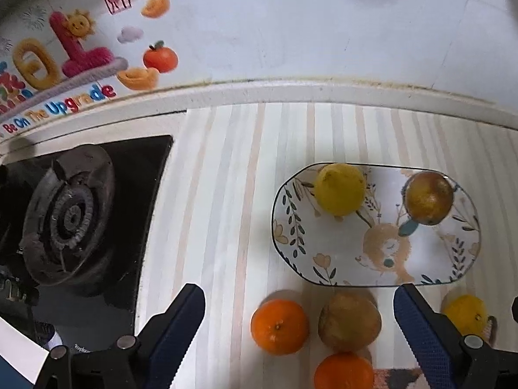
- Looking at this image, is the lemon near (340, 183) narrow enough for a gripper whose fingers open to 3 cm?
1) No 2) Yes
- 1
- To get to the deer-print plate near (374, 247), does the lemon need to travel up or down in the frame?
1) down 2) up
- 1
